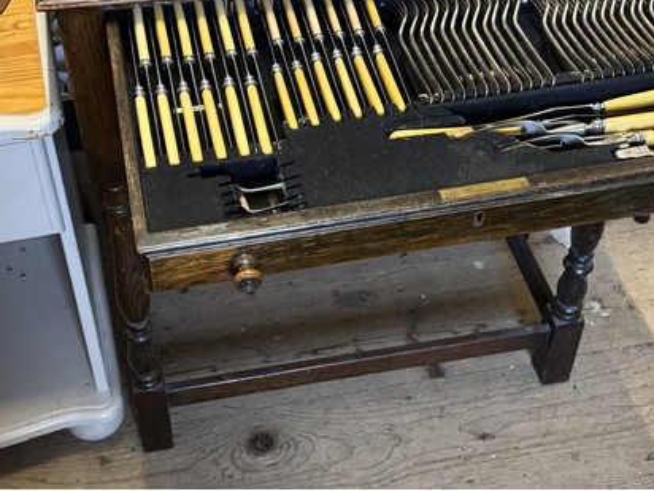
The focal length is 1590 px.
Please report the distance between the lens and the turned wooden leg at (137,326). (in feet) 5.4
